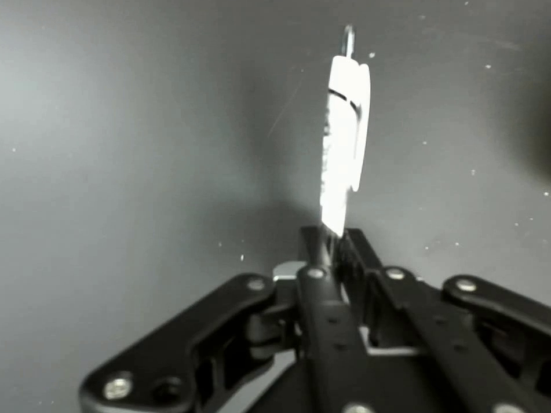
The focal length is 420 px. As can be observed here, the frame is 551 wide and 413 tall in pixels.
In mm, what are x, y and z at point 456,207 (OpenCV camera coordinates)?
(93, 0, 223)

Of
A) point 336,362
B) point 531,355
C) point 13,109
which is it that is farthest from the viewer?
point 13,109

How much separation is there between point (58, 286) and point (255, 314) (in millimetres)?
141

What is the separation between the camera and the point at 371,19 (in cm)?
21.8

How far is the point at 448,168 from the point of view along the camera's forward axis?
8.75 inches

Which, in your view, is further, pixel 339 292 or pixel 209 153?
pixel 209 153

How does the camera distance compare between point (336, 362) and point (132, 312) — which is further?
point (132, 312)

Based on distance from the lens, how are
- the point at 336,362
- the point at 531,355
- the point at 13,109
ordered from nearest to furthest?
the point at 336,362, the point at 531,355, the point at 13,109

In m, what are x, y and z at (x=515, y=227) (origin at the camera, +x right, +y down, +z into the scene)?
(0.124, 0.011, 0.225)

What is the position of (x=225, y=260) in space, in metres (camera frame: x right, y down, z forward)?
(-0.025, 0.028, 0.214)

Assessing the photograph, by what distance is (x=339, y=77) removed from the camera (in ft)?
0.48

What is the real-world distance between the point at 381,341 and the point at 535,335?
0.04 m

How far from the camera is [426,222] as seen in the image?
222mm

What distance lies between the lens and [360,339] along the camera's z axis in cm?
9.2

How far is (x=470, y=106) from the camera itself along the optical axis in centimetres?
22.2

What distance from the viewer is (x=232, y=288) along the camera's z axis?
0.12 meters

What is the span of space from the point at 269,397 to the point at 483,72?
0.20 meters

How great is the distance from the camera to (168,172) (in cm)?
21.2

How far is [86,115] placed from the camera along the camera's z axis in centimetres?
20.8

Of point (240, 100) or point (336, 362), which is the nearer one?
point (336, 362)

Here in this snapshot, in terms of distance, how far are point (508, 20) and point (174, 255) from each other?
0.21 m

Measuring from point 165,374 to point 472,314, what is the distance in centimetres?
8.1

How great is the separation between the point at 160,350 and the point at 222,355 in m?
0.02
